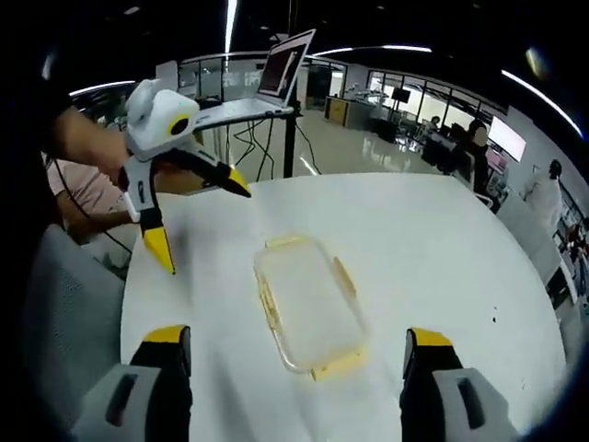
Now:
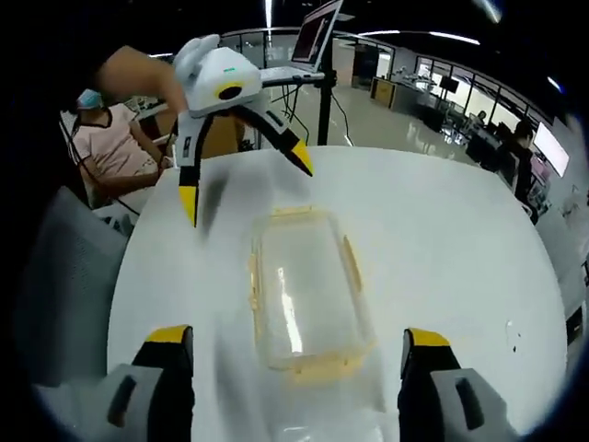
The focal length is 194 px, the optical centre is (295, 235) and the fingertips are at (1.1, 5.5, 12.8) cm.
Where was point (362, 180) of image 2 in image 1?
[335, 205]
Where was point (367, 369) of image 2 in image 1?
[370, 360]
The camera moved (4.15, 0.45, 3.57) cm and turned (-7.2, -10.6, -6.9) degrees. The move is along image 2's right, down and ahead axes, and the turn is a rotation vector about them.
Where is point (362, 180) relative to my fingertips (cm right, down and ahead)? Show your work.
Same point in image 1: (335, 205)
Lens distortion: too large to triangulate
Depth ≈ 31.5 cm
Right of the camera ≈ 11.6 cm
Down from the camera ≈ -9.8 cm
From the fingertips = (right, down, depth) - fingertips = (11.6, -9.8, 31.5) - (1.1, 5.5, 12.8) = (10.5, -15.3, 18.7) cm
If I closed now, would that point be between the fingertips? no
